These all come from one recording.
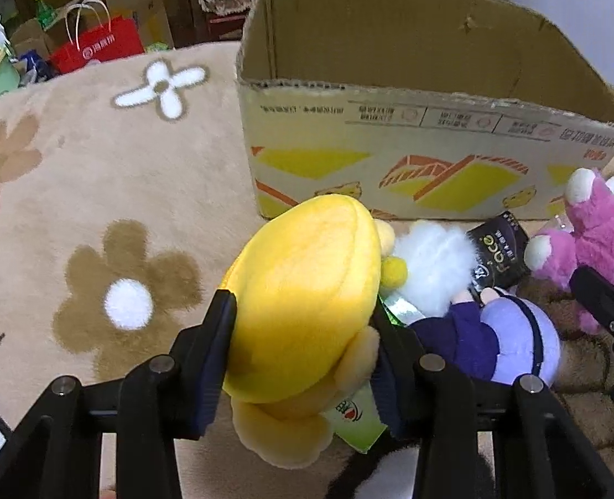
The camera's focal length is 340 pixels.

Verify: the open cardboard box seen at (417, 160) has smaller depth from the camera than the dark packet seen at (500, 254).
Yes
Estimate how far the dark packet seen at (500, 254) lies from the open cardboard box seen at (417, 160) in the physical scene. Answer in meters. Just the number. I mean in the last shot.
0.088
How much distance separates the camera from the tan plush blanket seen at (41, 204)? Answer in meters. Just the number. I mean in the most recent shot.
0.225
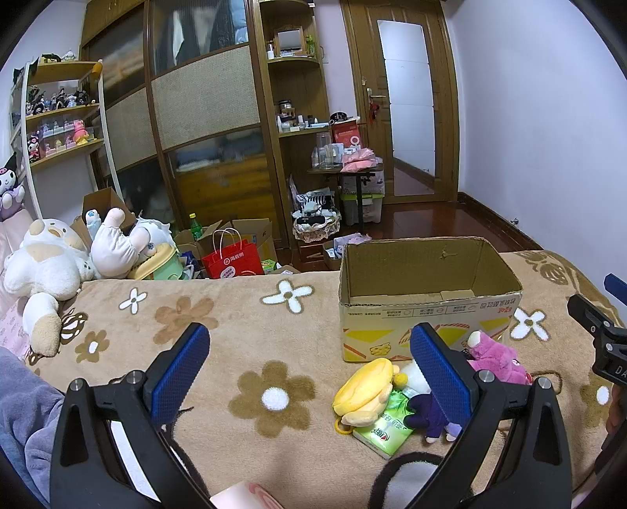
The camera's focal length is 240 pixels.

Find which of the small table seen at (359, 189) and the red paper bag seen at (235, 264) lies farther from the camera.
small table
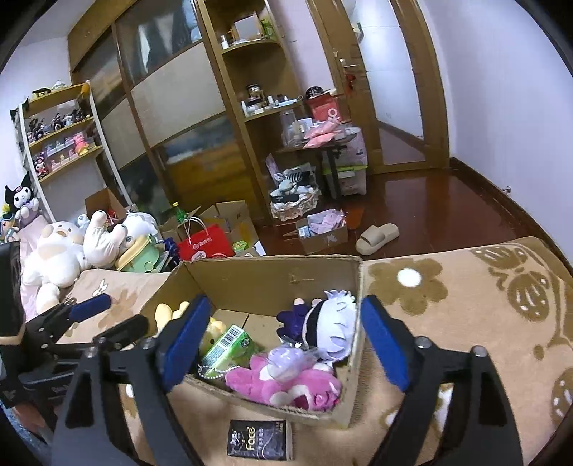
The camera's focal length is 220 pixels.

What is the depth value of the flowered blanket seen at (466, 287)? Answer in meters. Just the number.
0.222
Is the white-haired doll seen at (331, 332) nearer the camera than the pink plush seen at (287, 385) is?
No
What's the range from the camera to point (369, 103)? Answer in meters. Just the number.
1.368
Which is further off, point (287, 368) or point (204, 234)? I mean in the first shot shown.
point (204, 234)
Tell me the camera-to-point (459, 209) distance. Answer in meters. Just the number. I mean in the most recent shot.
1.068
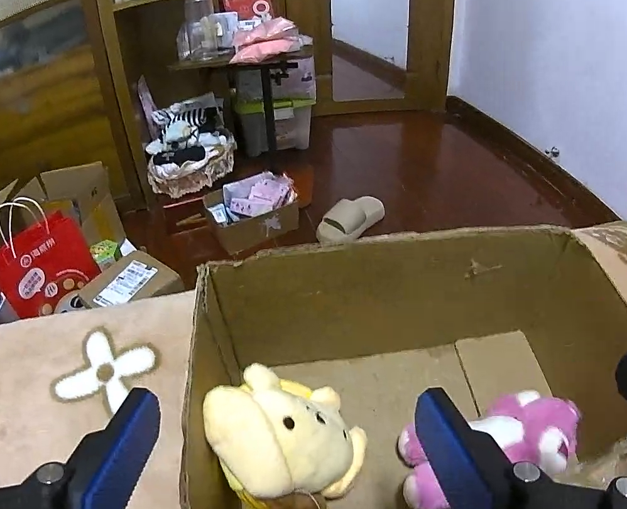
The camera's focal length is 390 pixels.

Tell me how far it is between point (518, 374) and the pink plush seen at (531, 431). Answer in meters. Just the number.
0.086
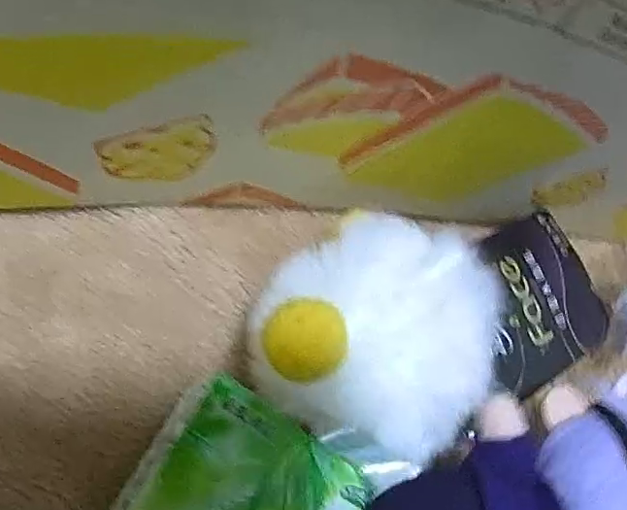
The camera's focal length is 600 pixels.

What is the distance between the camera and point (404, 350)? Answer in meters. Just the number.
0.116
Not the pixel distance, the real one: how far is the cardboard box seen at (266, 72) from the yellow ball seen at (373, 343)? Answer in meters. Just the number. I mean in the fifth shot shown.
0.058
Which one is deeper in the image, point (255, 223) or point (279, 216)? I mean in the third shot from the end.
point (255, 223)
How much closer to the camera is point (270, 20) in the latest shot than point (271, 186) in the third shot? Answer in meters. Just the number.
1.228
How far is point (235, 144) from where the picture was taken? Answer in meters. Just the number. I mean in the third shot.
1.219
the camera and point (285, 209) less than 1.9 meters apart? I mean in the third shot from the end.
Yes
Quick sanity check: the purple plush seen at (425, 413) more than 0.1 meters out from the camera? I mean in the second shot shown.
Yes
